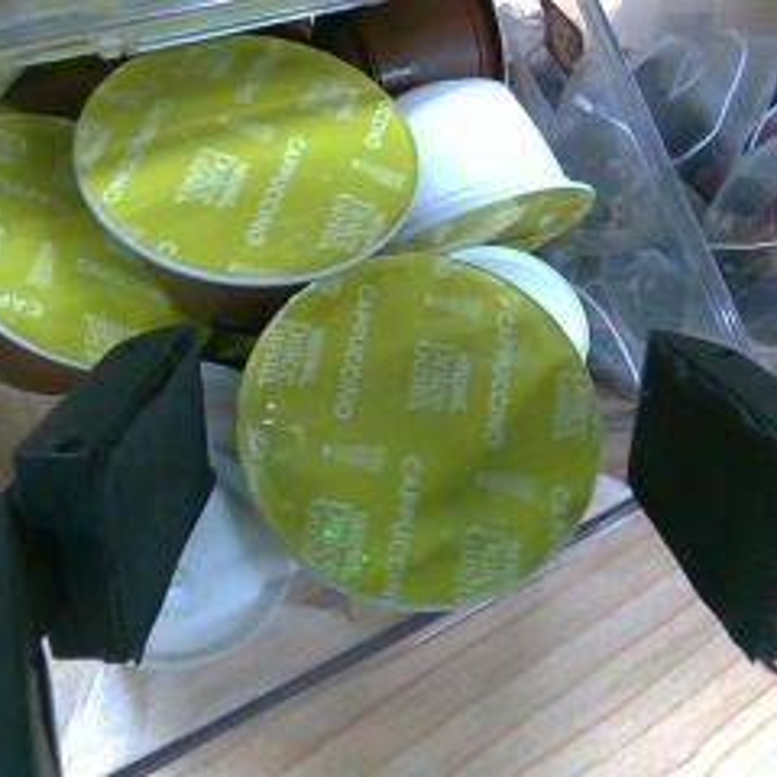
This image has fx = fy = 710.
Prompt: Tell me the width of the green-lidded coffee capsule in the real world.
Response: 53 mm

